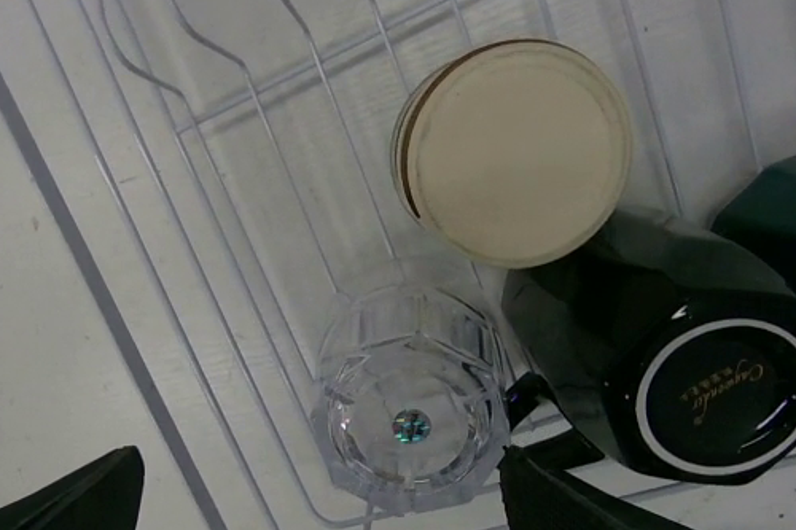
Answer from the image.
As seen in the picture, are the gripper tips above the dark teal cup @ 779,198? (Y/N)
N.

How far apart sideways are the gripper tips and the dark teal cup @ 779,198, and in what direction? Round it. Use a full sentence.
The lateral offset of the dark teal cup @ 779,198 from the gripper fingertips is 0.17 m to the right.

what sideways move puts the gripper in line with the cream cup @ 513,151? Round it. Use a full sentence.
The arm's lateral step to align the jaws with the cream cup @ 513,151 is 0.06 m to the right.

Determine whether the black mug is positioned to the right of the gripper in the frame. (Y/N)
Y

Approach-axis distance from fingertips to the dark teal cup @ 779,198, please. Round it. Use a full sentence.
For the fingertips to be even with the dark teal cup @ 779,198, the arm must advance 0.11 m.

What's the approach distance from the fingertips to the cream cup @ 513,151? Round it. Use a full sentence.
The cream cup @ 513,151 lies ahead of the gripper tips, along the gripper axis, by 0.08 m.

